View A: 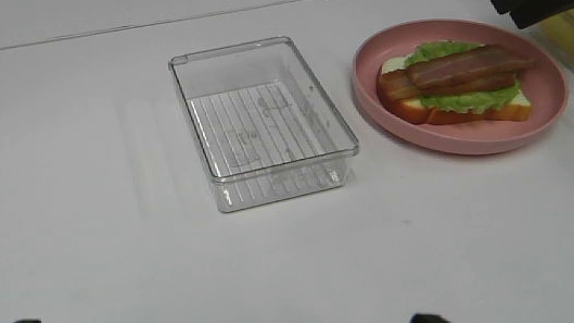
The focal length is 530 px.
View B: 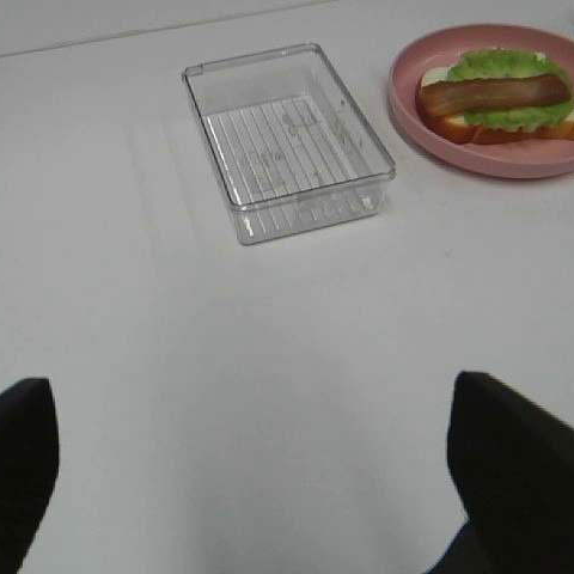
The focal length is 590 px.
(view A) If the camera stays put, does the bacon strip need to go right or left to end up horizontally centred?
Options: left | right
left
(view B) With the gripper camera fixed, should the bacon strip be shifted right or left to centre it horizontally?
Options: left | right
left
